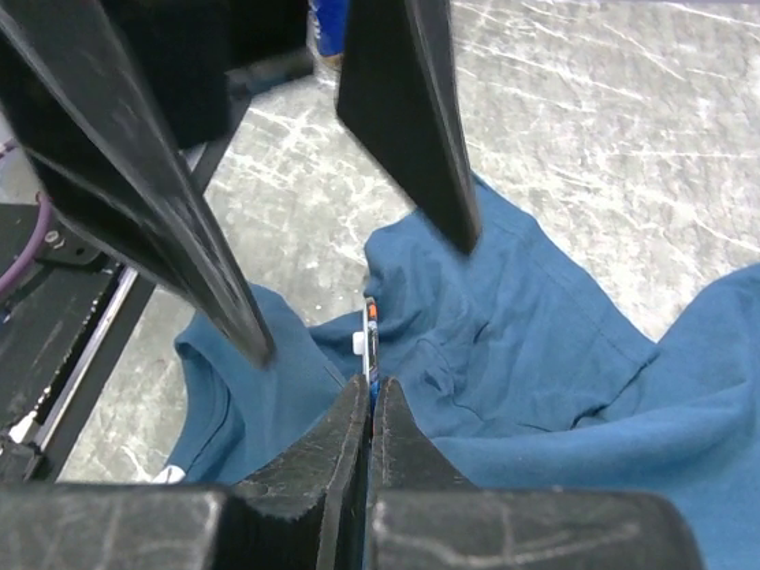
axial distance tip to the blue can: 38 cm
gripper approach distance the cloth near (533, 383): 9 cm
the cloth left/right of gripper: right
